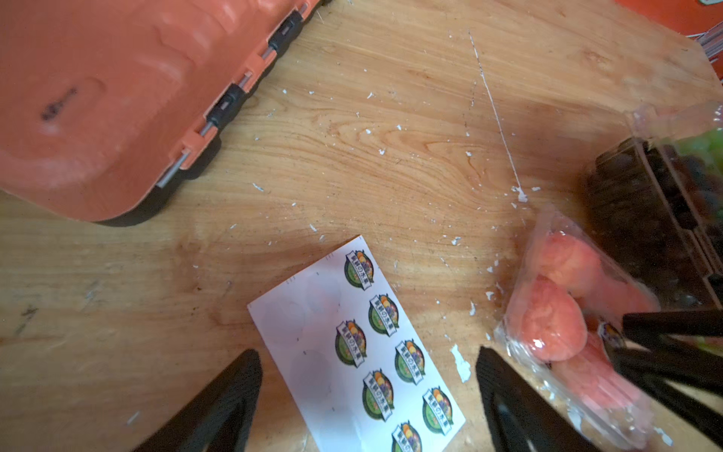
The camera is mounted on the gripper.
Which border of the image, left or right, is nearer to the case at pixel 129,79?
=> Left.
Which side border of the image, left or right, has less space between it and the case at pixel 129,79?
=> Left.
